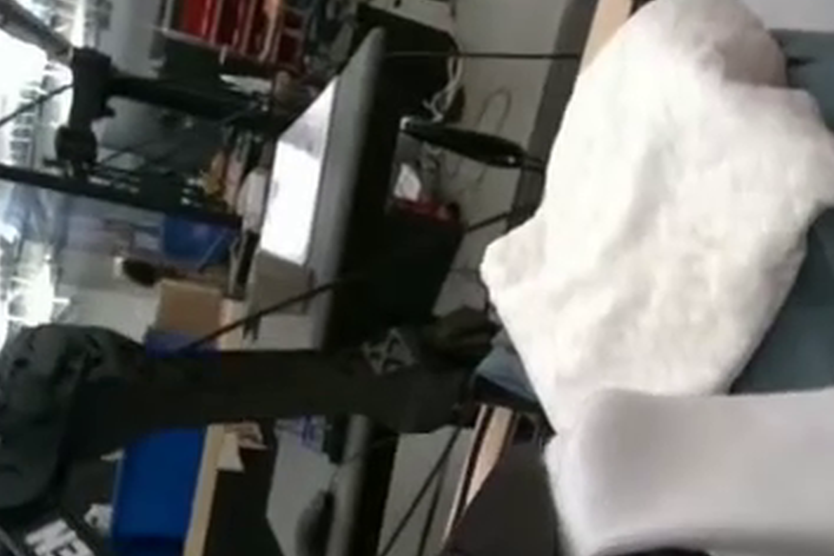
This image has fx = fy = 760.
Query: Would someone who claims the white cloth near <641, 276> lies left of the image centre be mistaken?
Result: yes
Query: Which way should the wrist camera pan, right or left, to bring the white cloth near <641, 276> to the middle of the image?
Result: right
